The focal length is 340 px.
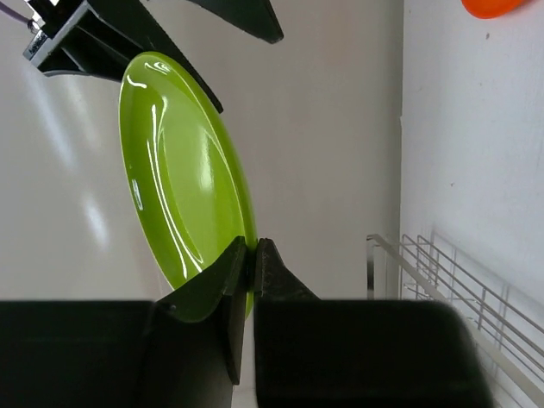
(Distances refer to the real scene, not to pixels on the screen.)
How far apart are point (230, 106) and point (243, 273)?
1.825 ft

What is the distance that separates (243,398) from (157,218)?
0.748 metres

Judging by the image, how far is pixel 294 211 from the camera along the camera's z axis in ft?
2.336

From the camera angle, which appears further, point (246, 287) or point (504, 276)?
point (504, 276)

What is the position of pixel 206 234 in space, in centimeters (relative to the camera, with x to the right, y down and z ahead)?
(-3.9, 1.8, 20.0)

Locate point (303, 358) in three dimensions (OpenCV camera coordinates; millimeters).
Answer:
(3, 14, 30)

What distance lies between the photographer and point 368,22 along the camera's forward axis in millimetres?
611

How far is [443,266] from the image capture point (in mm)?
577

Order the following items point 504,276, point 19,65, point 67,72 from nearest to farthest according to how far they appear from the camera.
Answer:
point 67,72 → point 504,276 → point 19,65

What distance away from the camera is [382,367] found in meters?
0.030

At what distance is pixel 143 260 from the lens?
71.3cm

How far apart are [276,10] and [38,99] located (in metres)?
0.456

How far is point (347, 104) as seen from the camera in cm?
65.3

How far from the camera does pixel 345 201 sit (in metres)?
0.717

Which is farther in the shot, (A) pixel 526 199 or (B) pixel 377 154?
(B) pixel 377 154

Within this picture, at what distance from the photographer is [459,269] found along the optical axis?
53.0 centimetres

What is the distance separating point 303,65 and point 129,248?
19.86 inches

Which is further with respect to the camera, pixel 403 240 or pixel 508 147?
pixel 403 240

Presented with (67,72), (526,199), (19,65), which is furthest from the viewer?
(19,65)

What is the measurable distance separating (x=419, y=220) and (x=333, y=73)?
0.318 metres

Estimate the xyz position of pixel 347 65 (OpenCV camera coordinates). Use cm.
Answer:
(14.1, -25.8, 63.1)

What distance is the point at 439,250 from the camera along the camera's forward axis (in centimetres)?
58.0

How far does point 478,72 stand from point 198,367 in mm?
511
